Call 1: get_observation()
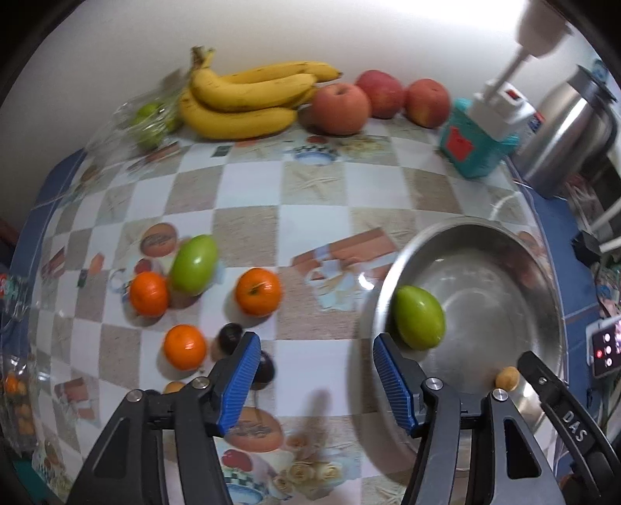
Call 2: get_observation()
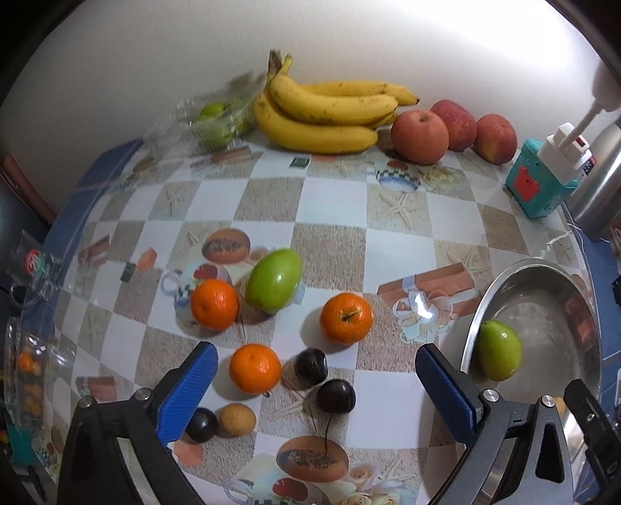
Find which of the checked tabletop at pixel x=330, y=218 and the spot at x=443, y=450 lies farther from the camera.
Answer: The checked tabletop at pixel x=330, y=218.
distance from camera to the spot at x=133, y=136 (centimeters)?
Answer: 38.2 cm.
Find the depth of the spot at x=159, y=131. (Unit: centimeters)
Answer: 28.7 cm.
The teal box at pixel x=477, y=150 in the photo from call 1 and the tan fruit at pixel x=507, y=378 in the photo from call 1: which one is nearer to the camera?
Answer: The tan fruit.
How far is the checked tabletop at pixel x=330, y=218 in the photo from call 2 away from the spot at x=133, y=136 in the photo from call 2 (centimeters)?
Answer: 56.3 cm.
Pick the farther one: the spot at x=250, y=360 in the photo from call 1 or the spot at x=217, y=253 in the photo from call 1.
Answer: The spot at x=217, y=253 in the photo from call 1.
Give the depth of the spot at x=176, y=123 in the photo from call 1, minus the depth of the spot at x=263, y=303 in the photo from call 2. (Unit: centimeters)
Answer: 9.6 cm.
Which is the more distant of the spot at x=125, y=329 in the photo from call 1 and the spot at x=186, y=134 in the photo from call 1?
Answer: The spot at x=186, y=134 in the photo from call 1.
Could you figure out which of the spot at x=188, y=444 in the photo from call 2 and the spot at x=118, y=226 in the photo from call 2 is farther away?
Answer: The spot at x=118, y=226 in the photo from call 2.
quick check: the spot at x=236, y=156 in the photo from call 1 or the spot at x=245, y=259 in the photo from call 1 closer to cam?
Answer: The spot at x=245, y=259 in the photo from call 1.
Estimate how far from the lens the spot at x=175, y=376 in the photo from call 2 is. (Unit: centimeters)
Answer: 7.4 cm.
